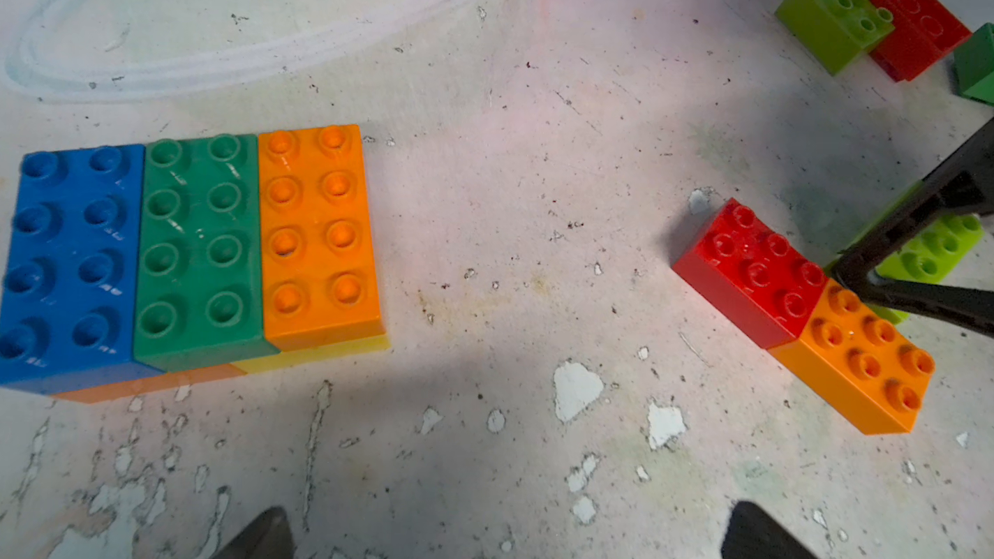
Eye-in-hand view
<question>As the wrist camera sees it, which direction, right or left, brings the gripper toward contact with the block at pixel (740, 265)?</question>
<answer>Right.</answer>
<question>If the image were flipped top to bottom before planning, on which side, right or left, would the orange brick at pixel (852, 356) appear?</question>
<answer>Right.</answer>
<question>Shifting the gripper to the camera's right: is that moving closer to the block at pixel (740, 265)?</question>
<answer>Yes.</answer>
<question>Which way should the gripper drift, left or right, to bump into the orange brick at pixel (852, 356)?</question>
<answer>Right.</answer>
